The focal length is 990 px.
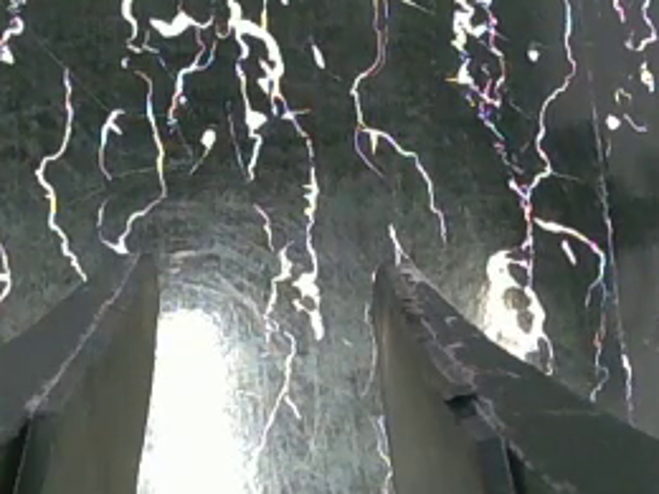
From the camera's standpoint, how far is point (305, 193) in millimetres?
404

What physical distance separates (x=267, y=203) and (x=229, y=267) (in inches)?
1.18

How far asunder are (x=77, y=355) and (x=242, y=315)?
0.292m

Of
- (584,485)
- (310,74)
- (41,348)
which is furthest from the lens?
(310,74)

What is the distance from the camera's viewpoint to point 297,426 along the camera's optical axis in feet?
1.301

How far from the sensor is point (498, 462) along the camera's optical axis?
0.258 feet

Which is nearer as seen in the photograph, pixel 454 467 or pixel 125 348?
pixel 454 467

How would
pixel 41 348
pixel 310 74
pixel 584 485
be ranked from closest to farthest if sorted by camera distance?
pixel 584 485, pixel 41 348, pixel 310 74

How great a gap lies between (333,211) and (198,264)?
0.197 ft

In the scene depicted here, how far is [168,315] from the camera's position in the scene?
1.254 ft

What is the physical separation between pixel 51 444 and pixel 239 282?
0.310 meters

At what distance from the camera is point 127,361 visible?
125mm

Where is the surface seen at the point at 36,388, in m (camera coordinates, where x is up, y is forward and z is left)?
(-0.013, 0.092, 0.027)

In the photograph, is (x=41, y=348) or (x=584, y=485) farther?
(x=41, y=348)

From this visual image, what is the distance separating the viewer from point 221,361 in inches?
15.29

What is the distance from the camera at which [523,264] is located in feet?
1.427

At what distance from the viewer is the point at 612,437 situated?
8.6cm

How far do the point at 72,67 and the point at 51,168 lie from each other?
1.60 inches

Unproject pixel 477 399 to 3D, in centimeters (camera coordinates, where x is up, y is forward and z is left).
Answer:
(-1.4, 9.4, -1.4)

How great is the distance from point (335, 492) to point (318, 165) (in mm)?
130

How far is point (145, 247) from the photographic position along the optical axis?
0.381m

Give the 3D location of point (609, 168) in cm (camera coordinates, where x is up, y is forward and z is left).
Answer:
(3.6, 45.3, -12.6)
